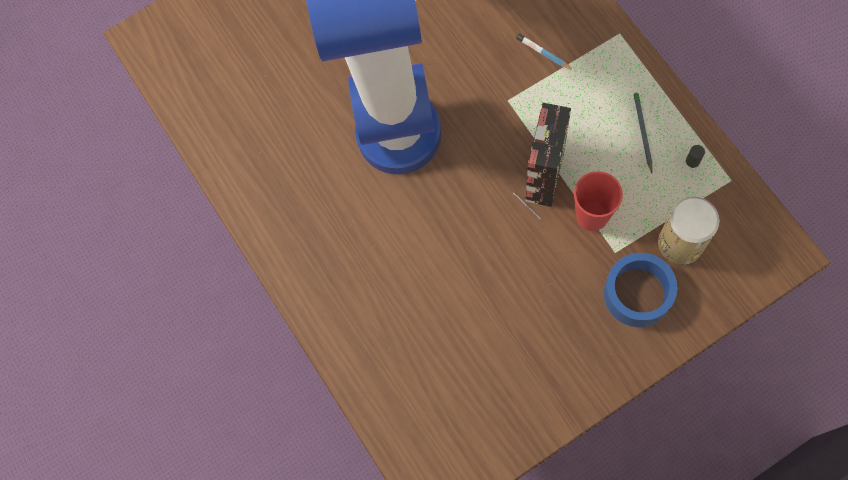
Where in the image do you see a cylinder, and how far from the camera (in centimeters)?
(695, 156), 153.9 centimeters

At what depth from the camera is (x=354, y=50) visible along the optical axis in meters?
1.087

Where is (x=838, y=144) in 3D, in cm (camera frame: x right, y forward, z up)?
(88.4, 224.9, 20.4)

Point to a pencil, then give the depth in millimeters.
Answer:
(543, 51), 1636 millimeters

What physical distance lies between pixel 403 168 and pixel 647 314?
16.40 inches

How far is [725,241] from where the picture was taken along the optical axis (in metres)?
1.541

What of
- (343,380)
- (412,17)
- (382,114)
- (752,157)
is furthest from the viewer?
(752,157)

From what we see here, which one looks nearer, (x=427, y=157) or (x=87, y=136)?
(x=427, y=157)

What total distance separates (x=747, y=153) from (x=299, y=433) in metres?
1.115

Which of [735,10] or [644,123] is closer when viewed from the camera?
[644,123]

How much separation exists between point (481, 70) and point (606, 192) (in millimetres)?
290

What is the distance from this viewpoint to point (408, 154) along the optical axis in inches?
62.09

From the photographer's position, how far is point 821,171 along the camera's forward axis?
7.330 feet

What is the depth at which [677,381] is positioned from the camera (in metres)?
2.131

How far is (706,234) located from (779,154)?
3.049 feet

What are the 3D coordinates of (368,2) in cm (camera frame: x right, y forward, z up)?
(-5.5, 105.3, 23.7)

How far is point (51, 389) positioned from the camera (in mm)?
2217

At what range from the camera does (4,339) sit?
225.5cm

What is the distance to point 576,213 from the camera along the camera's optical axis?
5.014 ft
